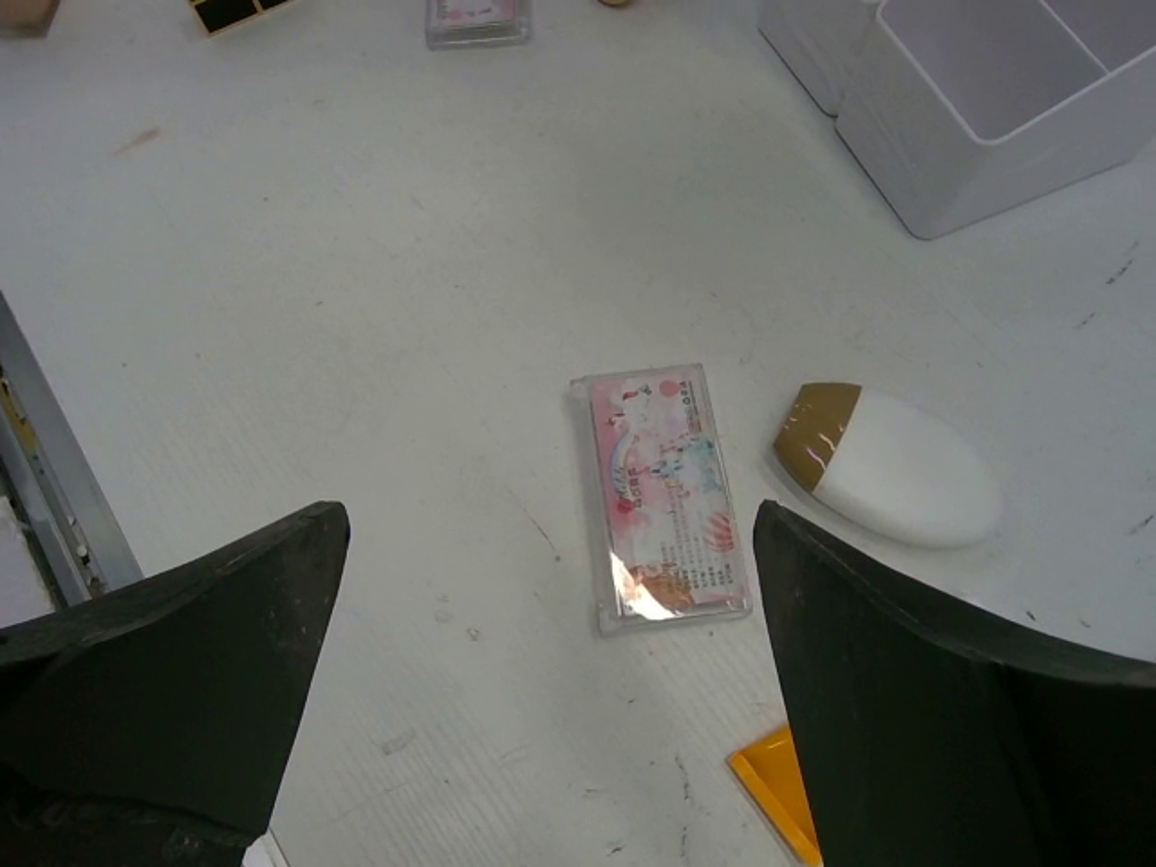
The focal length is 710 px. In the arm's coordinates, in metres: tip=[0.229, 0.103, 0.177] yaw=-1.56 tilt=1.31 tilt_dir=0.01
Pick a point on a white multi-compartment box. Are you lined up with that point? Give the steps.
White multi-compartment box: pixel (978, 107)
Spot straight below the gripper: (571, 643)
Error right in the image ≈ 0.204 m
Error up in the image ≈ 0.254 m
Image right, in the arm's axes = (cos(yaw), sin(yaw)) = (cos(-1.56), sin(-1.56)) = (0.011, -1.000)
Image up, in the arm's axes = (-sin(yaw), cos(yaw)) = (1.000, 0.011)
Move = error right × image right + error up × image up = 0.204 × (0.011, -1.000) + 0.254 × (1.000, 0.011) = (0.256, -0.201) m
Target = tip + move = (0.229, 0.103) + (0.256, -0.201) = (0.485, -0.098) m
Length of the move = √(0.256² + (-0.201)²) = 0.325 m
Lined up (within 0.02 m)? 0.325 ≥ 0.02, so no
